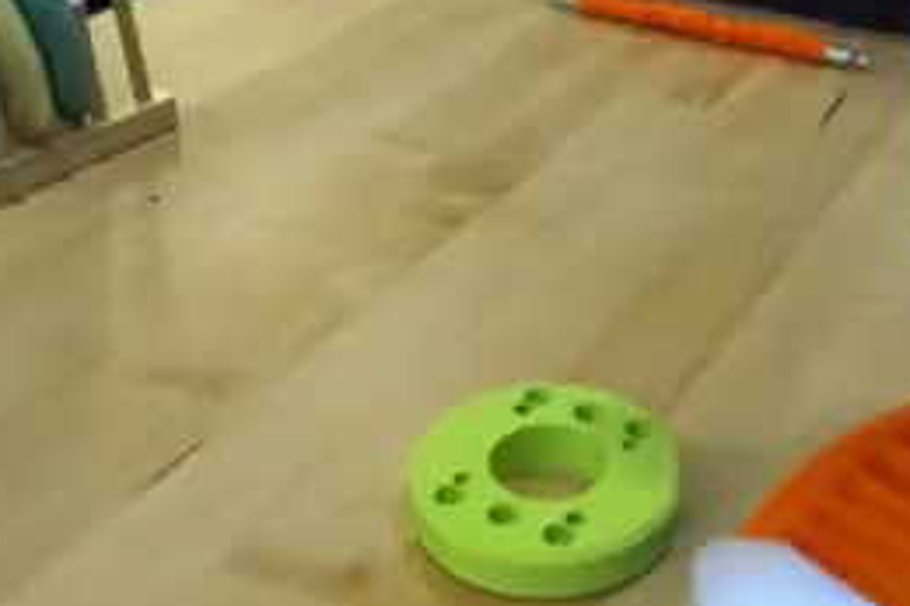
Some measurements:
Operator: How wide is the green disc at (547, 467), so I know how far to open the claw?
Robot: 8.5 cm
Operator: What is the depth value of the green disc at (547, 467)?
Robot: 42.5 cm
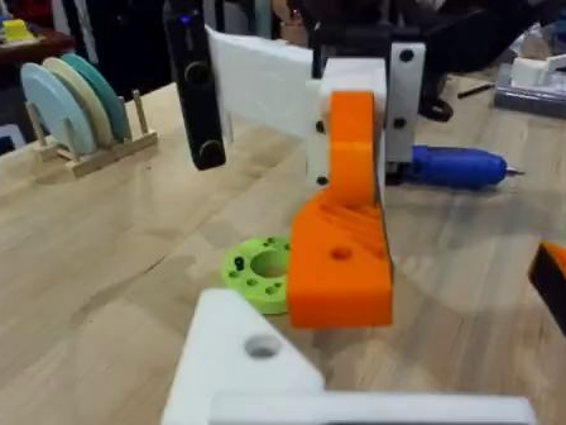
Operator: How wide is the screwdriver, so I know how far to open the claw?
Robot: 4.7 cm
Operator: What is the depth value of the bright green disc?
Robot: 42.0 cm
